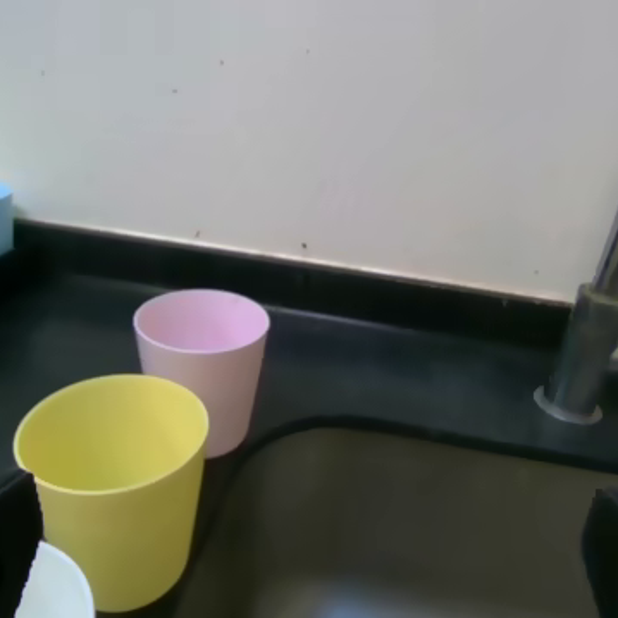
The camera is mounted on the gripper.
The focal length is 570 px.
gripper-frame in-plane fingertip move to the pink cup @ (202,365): left: 3 in / down: 4 in
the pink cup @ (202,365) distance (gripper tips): 8 in
